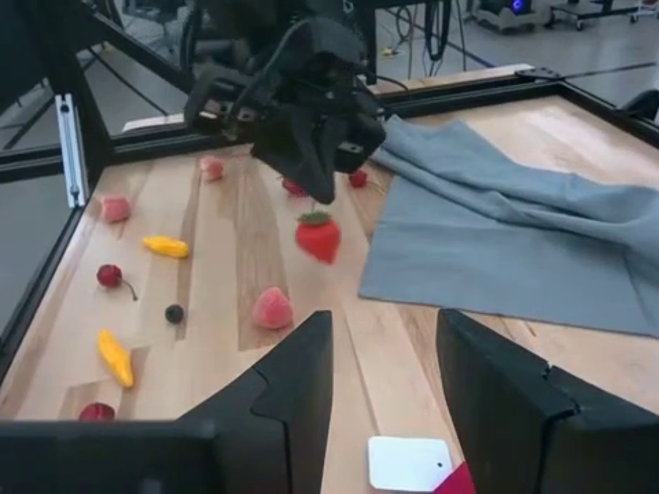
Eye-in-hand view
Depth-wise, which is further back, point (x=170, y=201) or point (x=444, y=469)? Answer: Looks like point (x=170, y=201).
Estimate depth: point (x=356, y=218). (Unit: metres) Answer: Approximately 0.491 m.
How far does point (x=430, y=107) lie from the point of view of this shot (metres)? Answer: Roughly 0.705 m.
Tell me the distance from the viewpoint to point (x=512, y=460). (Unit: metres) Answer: Approximately 0.067 m.
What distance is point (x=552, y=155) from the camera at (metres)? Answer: That's 0.564 m.
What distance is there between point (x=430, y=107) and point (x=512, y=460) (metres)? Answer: My estimate is 0.700 m.
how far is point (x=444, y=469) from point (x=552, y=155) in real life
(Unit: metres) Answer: It's about 0.451 m.
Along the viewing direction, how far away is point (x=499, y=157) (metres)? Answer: I'd estimate 0.557 m.
